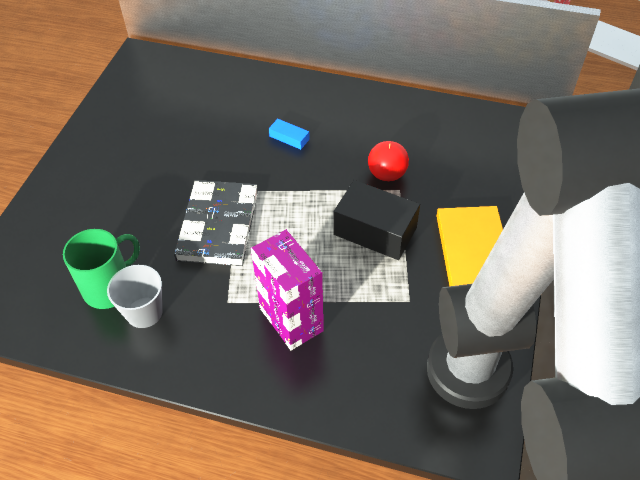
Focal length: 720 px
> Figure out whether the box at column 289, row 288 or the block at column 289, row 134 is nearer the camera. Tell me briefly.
Should be the box.
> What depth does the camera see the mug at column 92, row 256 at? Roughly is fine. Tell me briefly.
The depth is 4 ft.
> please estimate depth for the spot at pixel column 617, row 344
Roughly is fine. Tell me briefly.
I'd say 2 ft.
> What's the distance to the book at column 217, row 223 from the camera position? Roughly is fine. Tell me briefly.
Maybe 4 ft.
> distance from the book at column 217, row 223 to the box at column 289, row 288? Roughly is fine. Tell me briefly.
Approximately 1 ft.
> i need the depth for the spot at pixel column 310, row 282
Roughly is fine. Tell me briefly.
Approximately 3 ft.
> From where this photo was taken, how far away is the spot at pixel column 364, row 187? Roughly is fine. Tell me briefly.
Estimated at 4 ft.
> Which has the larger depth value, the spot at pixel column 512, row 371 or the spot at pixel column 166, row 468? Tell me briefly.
That would be the spot at pixel column 166, row 468.
